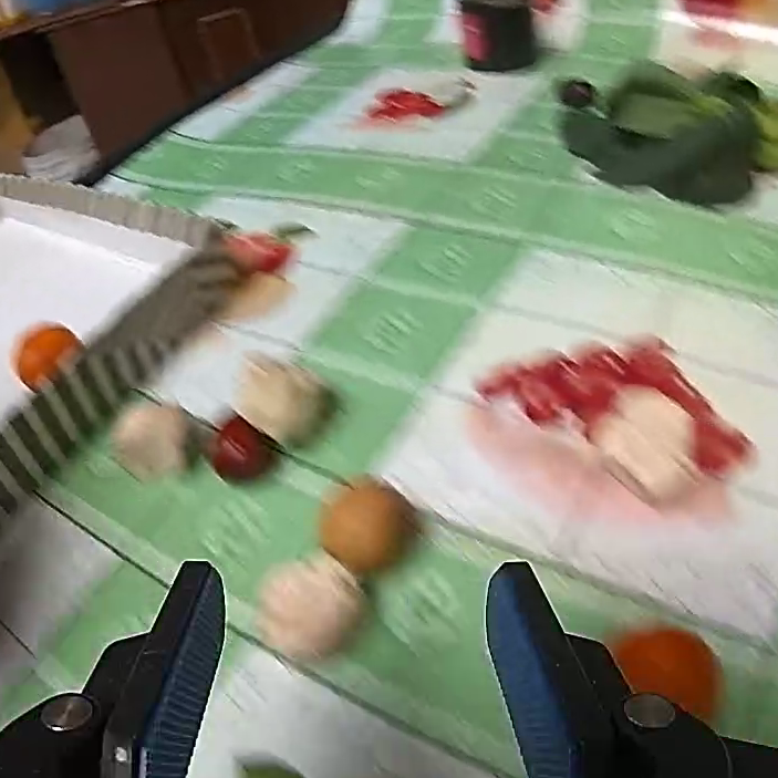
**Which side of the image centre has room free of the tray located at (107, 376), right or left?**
right

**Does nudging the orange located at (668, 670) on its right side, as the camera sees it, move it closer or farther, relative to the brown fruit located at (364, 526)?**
closer

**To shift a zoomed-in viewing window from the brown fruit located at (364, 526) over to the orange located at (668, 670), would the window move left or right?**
right

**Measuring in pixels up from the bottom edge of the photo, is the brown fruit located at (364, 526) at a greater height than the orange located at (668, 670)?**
yes

